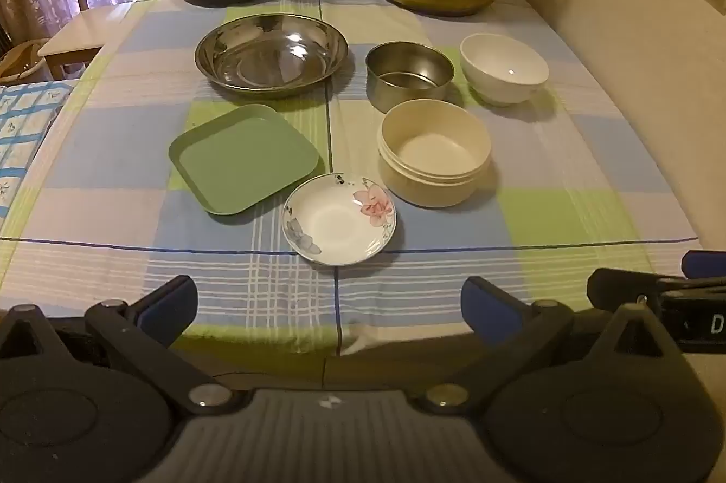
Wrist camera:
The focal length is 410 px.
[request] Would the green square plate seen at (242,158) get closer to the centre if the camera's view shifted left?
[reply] yes
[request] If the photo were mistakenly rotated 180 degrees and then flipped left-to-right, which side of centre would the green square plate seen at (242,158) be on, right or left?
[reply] left
